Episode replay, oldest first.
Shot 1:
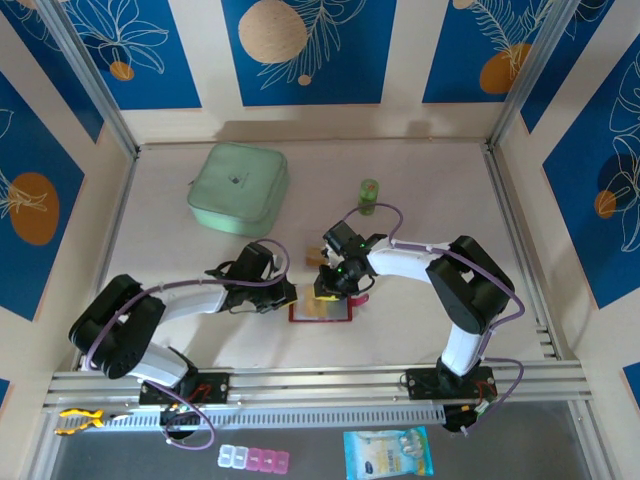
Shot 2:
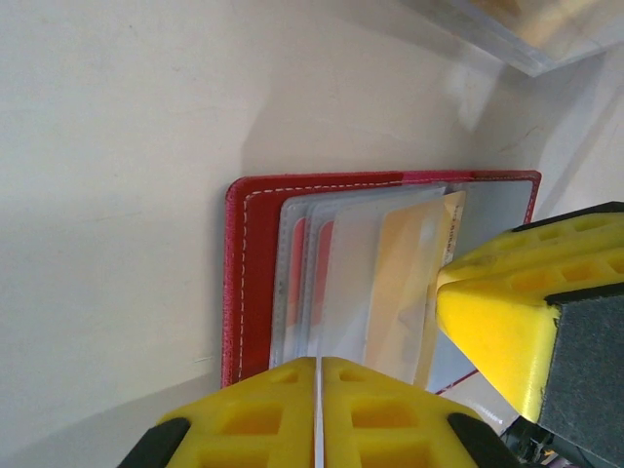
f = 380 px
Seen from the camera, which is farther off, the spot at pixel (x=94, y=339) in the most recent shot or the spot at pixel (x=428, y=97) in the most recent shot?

The spot at pixel (x=428, y=97) in the most recent shot is farther.

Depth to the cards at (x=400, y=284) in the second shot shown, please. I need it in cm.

I'd estimate 12.1 cm.

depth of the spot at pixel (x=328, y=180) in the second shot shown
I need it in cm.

9.4 cm, roughly.

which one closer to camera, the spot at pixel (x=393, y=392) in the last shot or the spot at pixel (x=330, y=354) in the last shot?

The nearer one is the spot at pixel (x=393, y=392) in the last shot.

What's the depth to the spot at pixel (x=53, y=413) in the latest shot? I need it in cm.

Roughly 7.0 cm.

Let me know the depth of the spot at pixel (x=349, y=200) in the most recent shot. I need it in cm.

Its depth is about 9.9 cm.

